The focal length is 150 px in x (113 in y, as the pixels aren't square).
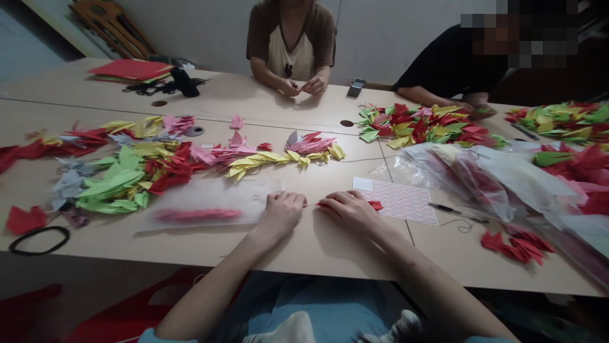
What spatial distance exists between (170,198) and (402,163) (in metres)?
0.63

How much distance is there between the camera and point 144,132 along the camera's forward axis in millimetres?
440

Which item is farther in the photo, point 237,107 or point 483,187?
point 237,107

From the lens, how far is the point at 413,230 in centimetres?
33.4

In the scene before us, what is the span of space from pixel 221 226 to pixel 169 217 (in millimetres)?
108

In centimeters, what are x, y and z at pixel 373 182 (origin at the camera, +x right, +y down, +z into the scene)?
(20.0, 3.8, 40.8)

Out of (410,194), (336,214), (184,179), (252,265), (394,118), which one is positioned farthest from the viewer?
(394,118)

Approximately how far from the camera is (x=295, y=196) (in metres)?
0.30

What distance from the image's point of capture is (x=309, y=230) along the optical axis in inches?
12.40

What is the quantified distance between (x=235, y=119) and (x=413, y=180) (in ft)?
1.97

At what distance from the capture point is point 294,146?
444 mm

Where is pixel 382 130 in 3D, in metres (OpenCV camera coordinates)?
(0.286, -0.188, 0.513)

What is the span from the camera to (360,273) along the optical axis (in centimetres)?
27.1

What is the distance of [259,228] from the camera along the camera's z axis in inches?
10.12

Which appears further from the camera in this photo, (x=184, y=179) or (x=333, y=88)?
(x=333, y=88)

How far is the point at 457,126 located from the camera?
1.746 feet

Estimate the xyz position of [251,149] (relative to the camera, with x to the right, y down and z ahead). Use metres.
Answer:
(-0.138, -0.086, 0.431)

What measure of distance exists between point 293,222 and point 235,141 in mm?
344

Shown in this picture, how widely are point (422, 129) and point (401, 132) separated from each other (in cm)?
7.4

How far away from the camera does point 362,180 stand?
1.348 ft

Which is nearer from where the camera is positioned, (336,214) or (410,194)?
(336,214)

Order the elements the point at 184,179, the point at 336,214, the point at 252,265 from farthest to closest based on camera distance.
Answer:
the point at 184,179 > the point at 336,214 > the point at 252,265

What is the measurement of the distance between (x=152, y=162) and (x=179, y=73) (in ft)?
1.54
